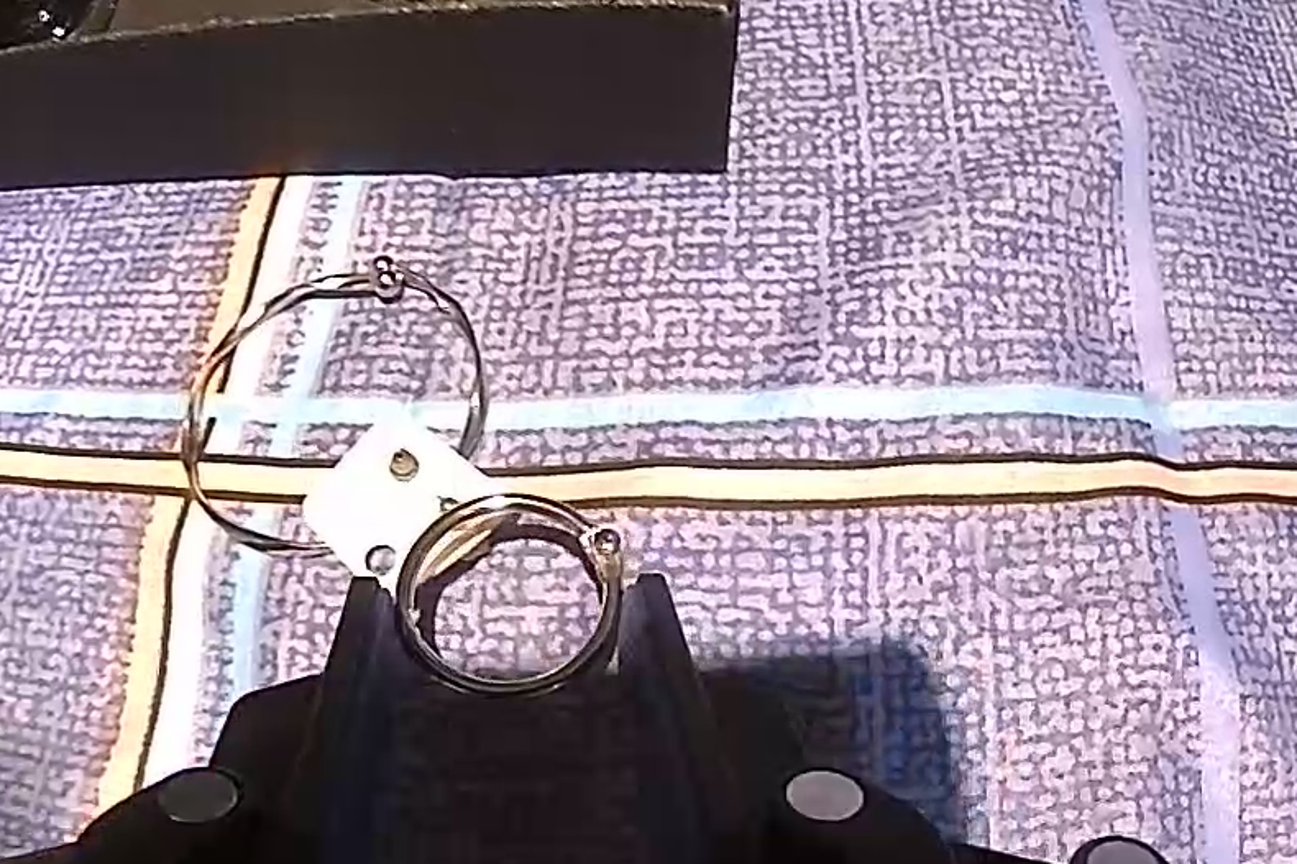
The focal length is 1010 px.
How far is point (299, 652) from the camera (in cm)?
14.8
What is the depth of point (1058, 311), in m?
0.151
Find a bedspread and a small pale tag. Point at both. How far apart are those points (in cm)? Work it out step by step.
Bedspread: pixel (1138, 390), depth ≈ 14.3 cm
Small pale tag: pixel (399, 478), depth ≈ 15.6 cm
Difference in the image plane ≈ 12.2 cm
Depth difference = 15.6 - 14.3 = 1.3 cm
Distance = √(difference in the image plane² + depth difference²) = √(12.2² + 1.3²) = 12.3 cm
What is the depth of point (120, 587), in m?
0.159
